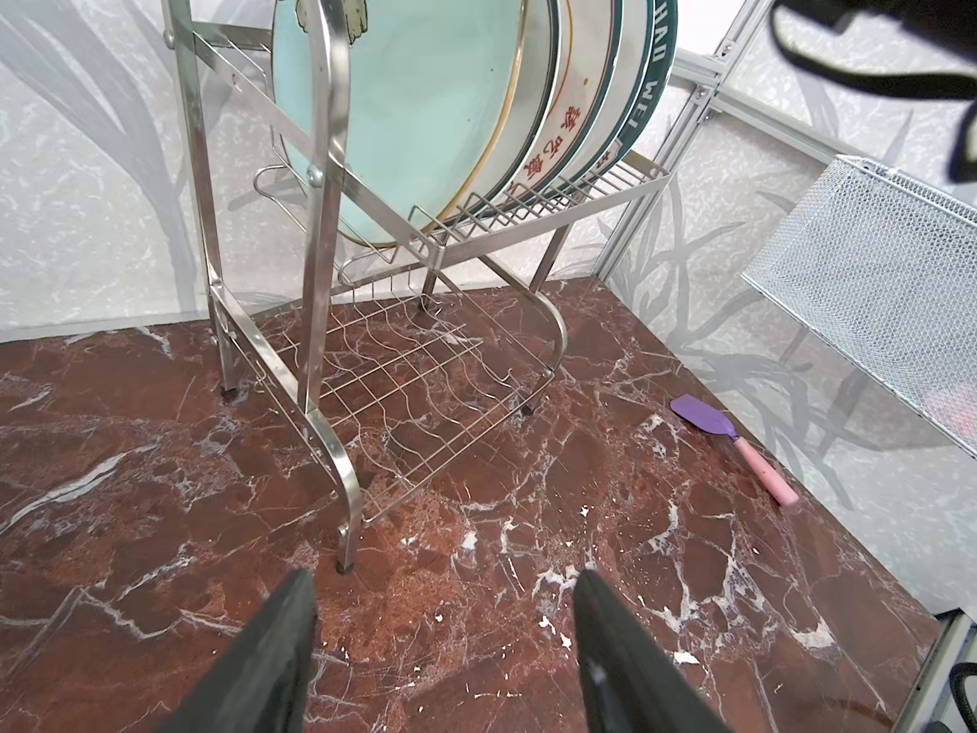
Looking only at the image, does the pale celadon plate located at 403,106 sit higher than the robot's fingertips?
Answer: Yes.
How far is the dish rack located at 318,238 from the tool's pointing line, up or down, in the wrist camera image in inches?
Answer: 1.5 in up.
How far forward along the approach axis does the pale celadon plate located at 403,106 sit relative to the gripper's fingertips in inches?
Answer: 9.0 in.
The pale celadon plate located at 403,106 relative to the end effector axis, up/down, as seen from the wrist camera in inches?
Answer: 3.8 in up.
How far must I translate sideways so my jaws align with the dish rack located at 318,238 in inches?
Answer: 2.7 in left.
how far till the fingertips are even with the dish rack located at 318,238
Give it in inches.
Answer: 6.6 in.
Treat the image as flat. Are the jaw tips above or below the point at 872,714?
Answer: Above.
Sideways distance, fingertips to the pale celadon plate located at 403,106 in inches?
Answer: 1.0 in left.
